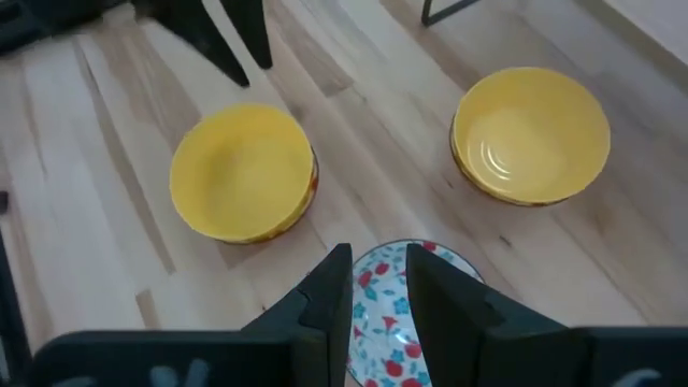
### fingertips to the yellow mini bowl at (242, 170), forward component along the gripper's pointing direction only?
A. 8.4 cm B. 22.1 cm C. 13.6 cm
B

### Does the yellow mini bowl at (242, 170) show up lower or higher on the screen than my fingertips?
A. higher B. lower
A

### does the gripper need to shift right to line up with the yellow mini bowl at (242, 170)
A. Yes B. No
B

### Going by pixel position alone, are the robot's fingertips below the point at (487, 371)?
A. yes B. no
B

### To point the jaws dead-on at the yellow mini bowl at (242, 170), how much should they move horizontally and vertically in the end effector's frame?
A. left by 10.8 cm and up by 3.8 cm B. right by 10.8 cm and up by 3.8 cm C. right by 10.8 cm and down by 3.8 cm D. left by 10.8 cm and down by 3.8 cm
D

